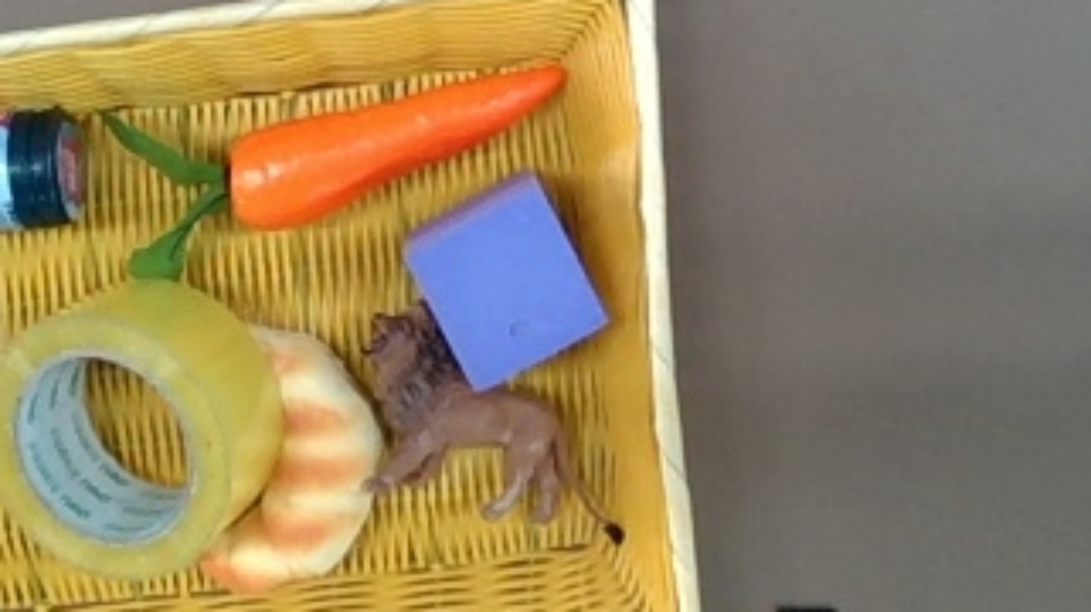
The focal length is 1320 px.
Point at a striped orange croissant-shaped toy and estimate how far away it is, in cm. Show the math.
Position in the image: (297, 501)
Edges: (277, 582), (329, 350)
Size in pixels = sqrt((329 - 277)^2 + (582 - 350)^2) = 238 px
Actual size ≈ 10.0 cm
Depth = focal length * actual size / size in pixels = 1320 * 10.0 / 238 = 55.5 cm
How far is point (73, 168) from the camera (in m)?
0.537
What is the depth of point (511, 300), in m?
0.510
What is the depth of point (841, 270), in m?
0.576
